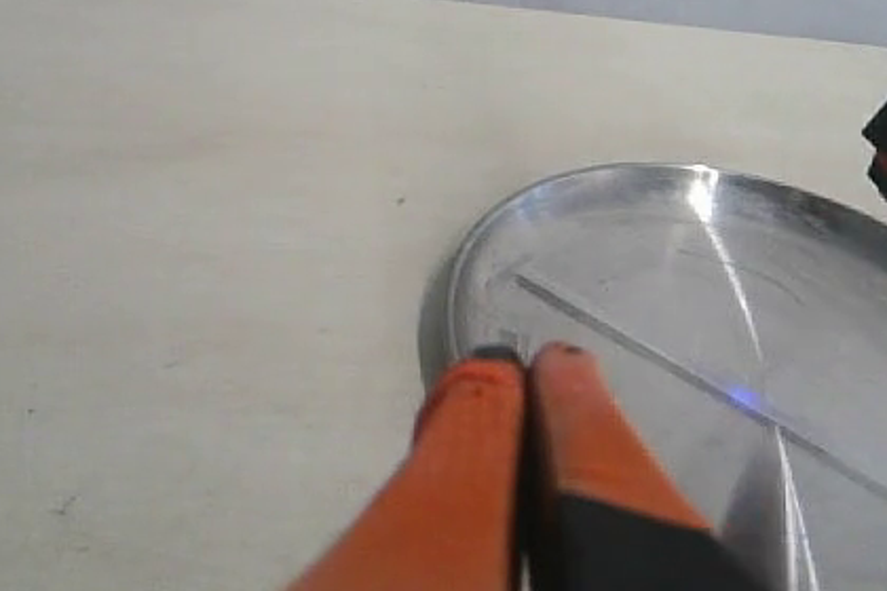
Prompt: By how much, and which way, is the plate @ (877, 433) off to the side of the gripper? No need to be exact. Write numbers in words.
Response: Thirteen centimetres to the right.

Prompt: By how much should the gripper move forward to bring its tips level with the plate @ (877, 433)? No need to be exact. Write numbers in words.
Response: Twenty-four centimetres.

Prompt: How big a vertical shift, in the tool frame, aims the gripper at the plate @ (877, 433)? No need to be exact. Write numbers in words.
Response: Seventeen centimetres down.

